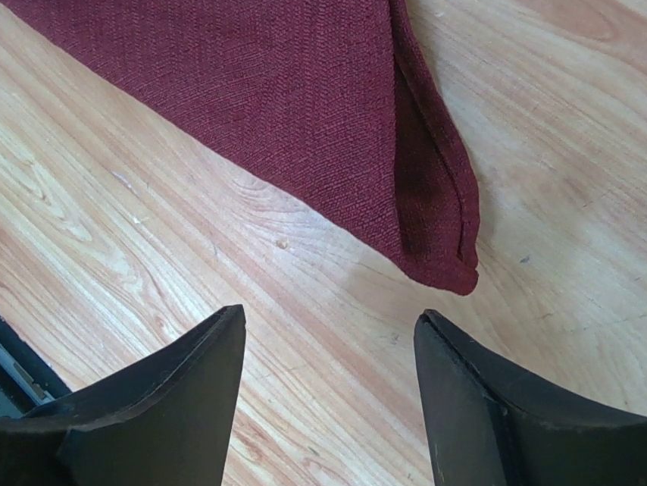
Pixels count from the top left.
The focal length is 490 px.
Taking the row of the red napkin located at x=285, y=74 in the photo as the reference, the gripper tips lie below it.
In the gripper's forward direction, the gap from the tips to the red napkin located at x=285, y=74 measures 85 mm.
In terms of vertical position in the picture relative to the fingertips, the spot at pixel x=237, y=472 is further down.
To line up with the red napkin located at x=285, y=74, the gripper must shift left.
